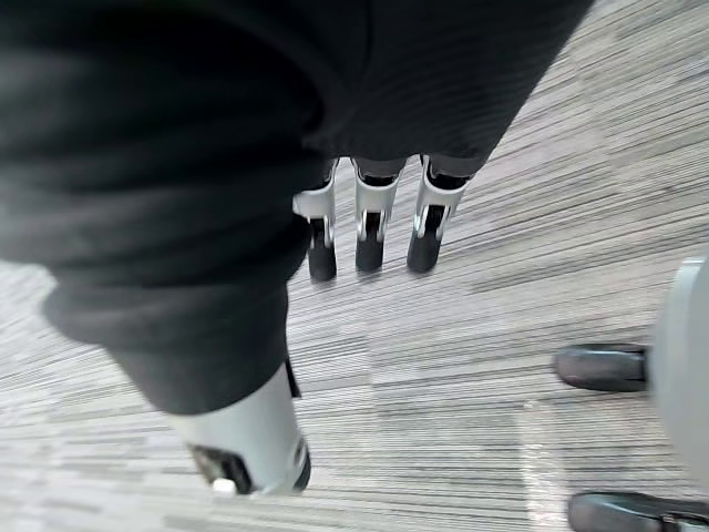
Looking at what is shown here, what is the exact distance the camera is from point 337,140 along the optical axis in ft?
0.232

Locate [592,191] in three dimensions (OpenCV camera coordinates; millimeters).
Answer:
(399, -146, 544)

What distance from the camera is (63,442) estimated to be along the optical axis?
1293 millimetres

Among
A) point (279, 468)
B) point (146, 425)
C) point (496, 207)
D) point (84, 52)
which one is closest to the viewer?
point (84, 52)

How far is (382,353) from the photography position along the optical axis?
0.678m

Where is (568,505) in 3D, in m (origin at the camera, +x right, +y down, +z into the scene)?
(0.327, 0.330, 0.490)

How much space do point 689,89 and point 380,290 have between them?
591 mm

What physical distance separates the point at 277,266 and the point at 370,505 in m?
0.724

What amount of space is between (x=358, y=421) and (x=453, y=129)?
2.236ft

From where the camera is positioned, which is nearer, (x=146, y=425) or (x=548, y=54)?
(x=548, y=54)

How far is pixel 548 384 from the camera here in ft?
1.742

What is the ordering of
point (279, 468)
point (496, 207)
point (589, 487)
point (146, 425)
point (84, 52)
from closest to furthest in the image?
point (84, 52) < point (279, 468) < point (589, 487) < point (496, 207) < point (146, 425)

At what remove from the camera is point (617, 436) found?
0.479m

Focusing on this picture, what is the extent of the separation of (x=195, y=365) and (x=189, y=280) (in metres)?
0.016

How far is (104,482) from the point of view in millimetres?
1100

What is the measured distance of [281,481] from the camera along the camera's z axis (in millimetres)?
92

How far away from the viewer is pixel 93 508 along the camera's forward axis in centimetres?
110.8

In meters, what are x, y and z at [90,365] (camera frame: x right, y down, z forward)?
(-0.986, 0.324, 1.290)

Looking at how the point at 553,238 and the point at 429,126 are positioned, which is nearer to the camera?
the point at 429,126

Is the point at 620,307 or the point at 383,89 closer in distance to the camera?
the point at 383,89

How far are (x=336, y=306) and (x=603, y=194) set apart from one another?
52.2cm

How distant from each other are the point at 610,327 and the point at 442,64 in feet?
1.949

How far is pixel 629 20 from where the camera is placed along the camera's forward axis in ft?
1.826
